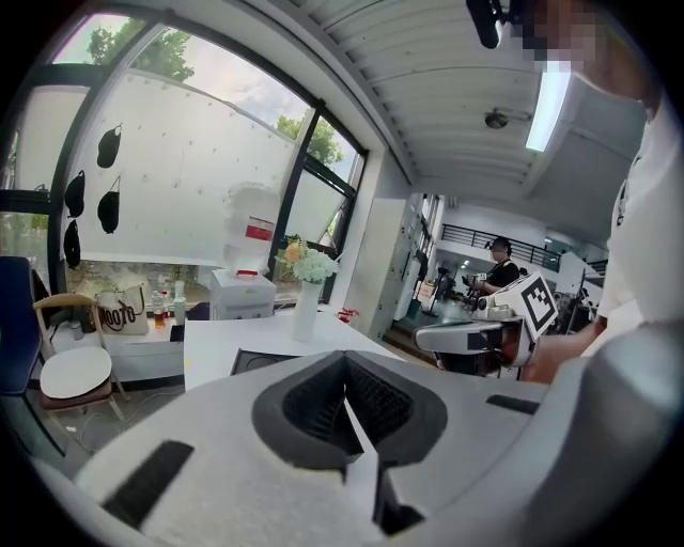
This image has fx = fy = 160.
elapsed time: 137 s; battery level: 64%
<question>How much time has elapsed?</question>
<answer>137 s</answer>
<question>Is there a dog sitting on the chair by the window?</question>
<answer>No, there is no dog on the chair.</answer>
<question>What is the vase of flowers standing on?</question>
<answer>A white table.</answer>
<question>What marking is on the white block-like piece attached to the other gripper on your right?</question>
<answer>It has a black-and-white square fiducial marker on it.</answer>
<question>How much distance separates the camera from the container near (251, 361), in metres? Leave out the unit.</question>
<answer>0.33</answer>
